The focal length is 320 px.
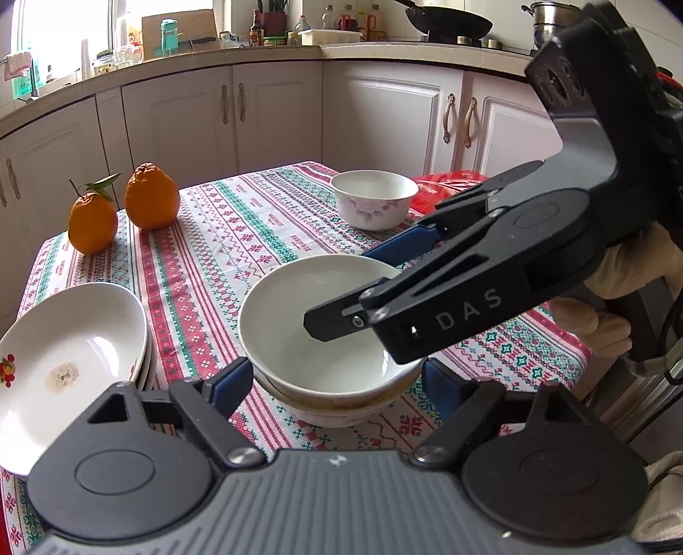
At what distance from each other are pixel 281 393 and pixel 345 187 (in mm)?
328

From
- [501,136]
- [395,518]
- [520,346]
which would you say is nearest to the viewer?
[395,518]

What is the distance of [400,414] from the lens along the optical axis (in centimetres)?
19.8

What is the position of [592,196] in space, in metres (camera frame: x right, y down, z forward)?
(0.081, -0.029, 0.074)

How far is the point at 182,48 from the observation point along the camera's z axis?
94.5cm

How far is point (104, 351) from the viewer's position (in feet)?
0.70

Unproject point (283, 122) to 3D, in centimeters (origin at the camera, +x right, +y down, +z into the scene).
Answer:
(-20.9, -62.4, 108.1)

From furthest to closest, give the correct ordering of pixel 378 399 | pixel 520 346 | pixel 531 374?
pixel 520 346
pixel 531 374
pixel 378 399

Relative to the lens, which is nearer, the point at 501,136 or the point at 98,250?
the point at 98,250

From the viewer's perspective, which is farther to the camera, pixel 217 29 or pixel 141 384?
pixel 217 29

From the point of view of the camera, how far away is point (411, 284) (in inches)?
4.32

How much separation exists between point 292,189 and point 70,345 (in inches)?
15.65

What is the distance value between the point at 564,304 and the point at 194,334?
26.0cm

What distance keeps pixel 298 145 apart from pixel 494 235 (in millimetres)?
1235

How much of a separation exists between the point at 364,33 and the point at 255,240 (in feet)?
4.72

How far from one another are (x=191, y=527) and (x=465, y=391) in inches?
3.67

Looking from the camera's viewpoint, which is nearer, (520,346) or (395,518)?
(395,518)

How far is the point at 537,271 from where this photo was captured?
0.256 feet

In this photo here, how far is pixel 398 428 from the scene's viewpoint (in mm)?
190

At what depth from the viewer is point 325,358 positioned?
18.7cm

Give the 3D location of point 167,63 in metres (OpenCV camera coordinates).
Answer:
(-0.515, -0.673, 0.679)

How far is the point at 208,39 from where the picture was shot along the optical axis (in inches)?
39.78

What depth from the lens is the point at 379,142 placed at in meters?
0.99
